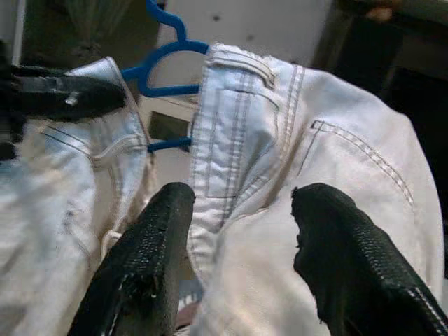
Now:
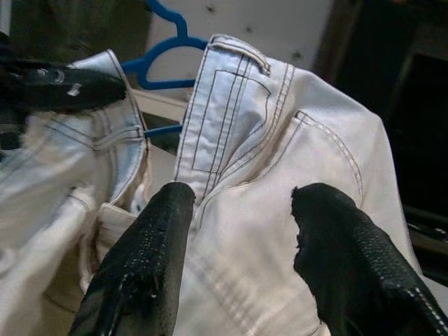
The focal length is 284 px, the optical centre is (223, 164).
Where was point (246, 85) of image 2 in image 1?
[251, 102]
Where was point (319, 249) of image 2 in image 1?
on the gripper
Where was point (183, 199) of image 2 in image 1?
on the gripper
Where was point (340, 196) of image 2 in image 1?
on the gripper
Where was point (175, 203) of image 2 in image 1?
on the gripper
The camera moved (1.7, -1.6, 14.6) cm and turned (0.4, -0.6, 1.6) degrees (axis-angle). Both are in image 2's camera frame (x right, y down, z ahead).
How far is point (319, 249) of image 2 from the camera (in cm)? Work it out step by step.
Same point in image 1: it moves with the camera, so can't triangulate
Depth ≈ 8.3 cm
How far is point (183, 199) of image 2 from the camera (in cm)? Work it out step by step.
Same point in image 1: it moves with the camera, so can't triangulate
Depth ≈ 9.2 cm
